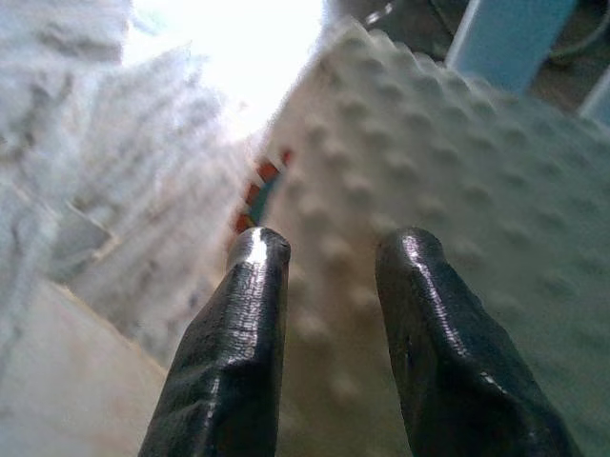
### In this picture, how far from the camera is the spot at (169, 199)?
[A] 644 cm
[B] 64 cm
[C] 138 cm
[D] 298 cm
[B] 64 cm

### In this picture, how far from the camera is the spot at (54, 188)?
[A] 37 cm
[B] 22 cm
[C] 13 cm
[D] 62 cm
[D] 62 cm

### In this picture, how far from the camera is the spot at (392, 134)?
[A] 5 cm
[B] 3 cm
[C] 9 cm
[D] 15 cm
[D] 15 cm

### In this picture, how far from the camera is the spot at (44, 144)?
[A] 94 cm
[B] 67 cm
[B] 67 cm

